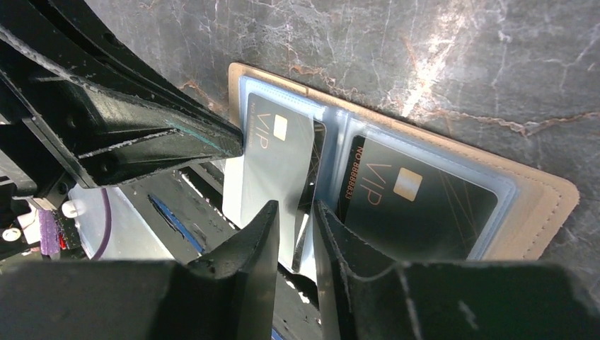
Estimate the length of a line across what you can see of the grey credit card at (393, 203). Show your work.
Actual span ≈ 5.3 cm
Opposite edges: (343, 182), (476, 239)
Apparent span = √((476 - 343)² + (239 - 182)²) = 145 px
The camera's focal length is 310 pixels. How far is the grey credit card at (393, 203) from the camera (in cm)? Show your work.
Depth = focal length · actual span / apparent span = 310 · 5.3 / 145 = 11.3 cm
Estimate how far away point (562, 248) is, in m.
0.09
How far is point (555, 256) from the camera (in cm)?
9.3
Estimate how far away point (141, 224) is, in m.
0.37
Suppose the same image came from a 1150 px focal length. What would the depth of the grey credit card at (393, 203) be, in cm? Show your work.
Depth = focal length · actual span / apparent span = 1150 · 5.3 / 145 = 42.0 cm
